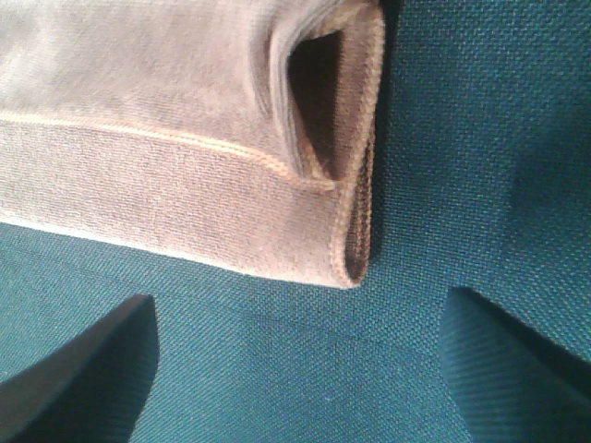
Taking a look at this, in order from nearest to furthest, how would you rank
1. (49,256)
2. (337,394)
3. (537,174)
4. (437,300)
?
(537,174) < (437,300) < (337,394) < (49,256)

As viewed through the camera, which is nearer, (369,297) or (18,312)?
(369,297)

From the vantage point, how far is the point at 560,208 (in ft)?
0.476

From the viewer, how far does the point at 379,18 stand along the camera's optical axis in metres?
0.139

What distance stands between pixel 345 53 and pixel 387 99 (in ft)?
0.067

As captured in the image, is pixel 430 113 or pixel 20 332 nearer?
pixel 430 113

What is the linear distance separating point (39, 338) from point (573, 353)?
27.3 cm

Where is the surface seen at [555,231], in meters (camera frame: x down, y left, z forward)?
(0.008, -0.082, 0.148)

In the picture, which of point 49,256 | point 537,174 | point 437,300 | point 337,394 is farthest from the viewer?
point 49,256

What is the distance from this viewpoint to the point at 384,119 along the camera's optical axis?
156 mm

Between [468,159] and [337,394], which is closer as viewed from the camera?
[468,159]

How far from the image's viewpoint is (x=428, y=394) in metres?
0.186

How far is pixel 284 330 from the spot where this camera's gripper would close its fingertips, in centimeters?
8.6

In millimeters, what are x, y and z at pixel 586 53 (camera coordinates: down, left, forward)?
(-42, -81, 129)

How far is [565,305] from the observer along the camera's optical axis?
0.154 m

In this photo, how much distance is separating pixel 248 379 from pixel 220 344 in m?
0.022

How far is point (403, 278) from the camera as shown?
17.3 centimetres

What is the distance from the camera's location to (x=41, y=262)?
251 mm

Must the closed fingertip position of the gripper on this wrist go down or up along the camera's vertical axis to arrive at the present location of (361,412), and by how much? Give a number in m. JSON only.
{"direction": "down", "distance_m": 0.058}

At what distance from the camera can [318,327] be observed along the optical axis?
0.195 m

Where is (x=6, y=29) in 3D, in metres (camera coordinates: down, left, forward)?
(-0.074, 0.122, 0.197)

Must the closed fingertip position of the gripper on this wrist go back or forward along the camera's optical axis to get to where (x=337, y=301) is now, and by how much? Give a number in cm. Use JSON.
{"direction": "forward", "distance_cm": 6.7}

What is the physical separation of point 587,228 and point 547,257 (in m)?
0.015

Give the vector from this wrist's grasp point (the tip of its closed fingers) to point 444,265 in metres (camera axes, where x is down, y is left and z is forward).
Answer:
(-0.010, -0.053, 0.045)

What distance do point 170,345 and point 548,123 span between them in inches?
7.59

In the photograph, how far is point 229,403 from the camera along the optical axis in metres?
0.232

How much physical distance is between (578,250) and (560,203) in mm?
17
